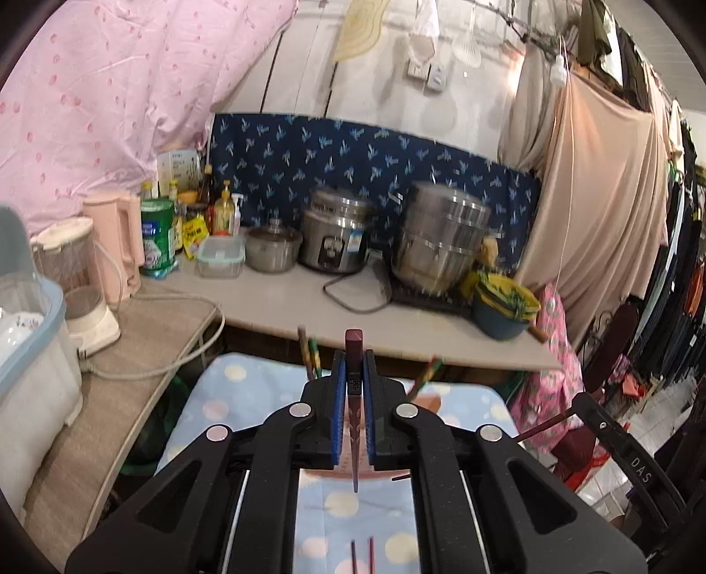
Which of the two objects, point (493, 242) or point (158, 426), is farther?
point (493, 242)

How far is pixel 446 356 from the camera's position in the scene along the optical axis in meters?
0.65

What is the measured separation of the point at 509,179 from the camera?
3.142 ft

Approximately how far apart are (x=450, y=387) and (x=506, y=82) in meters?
1.35

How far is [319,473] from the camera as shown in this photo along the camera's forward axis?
0.34 m

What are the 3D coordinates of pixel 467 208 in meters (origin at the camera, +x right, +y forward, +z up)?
(0.312, 0.683, 0.215)

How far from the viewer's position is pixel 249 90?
0.90 m

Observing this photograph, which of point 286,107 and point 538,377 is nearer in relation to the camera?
point 538,377

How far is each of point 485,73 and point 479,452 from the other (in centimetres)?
143.3

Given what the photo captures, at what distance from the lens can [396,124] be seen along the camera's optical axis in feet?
3.28

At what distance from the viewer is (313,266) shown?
2.866ft

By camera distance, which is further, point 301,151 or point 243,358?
point 301,151

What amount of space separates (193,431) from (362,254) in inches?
28.72

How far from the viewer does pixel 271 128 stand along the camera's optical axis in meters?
0.91

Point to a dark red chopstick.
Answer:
(354, 353)

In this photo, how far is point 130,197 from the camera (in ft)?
1.28

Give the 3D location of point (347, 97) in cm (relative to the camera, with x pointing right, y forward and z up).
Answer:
(-3.0, 94.3, 79.6)

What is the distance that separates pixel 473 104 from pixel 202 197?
1215mm
